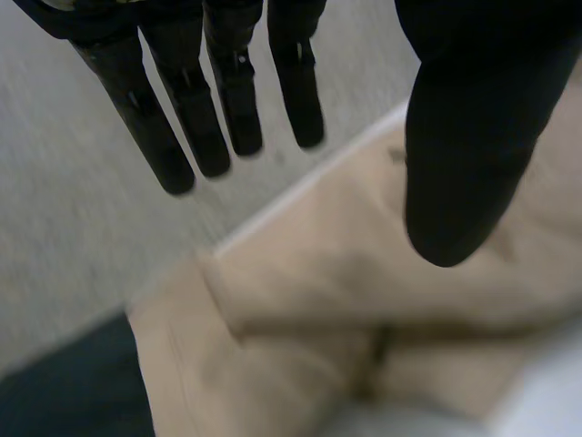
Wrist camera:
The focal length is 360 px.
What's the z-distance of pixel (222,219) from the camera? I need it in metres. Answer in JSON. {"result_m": 0.721}
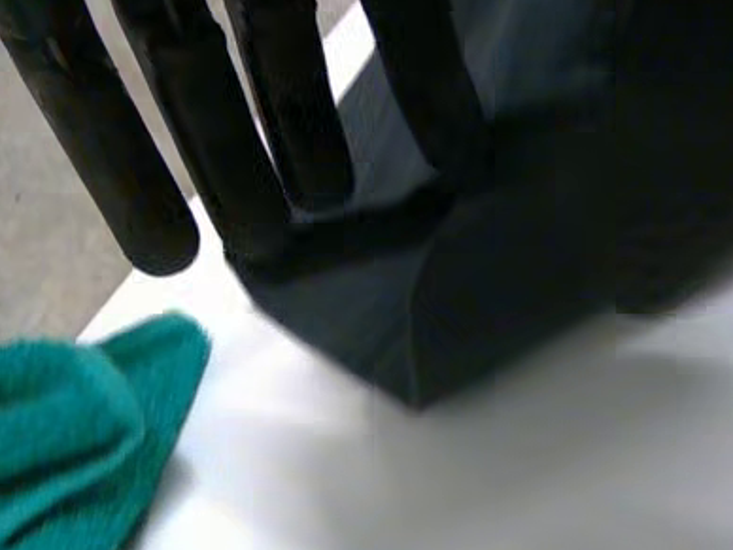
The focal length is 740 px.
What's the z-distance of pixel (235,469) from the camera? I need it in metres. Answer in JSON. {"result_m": 0.213}
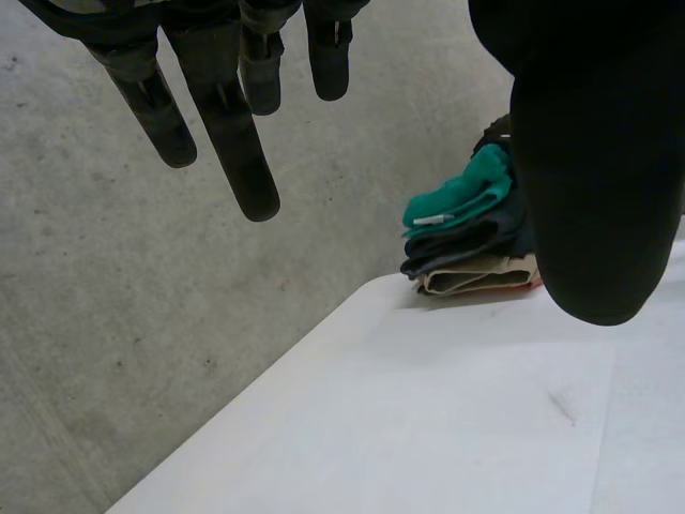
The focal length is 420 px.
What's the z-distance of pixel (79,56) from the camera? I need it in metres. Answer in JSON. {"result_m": 0.613}
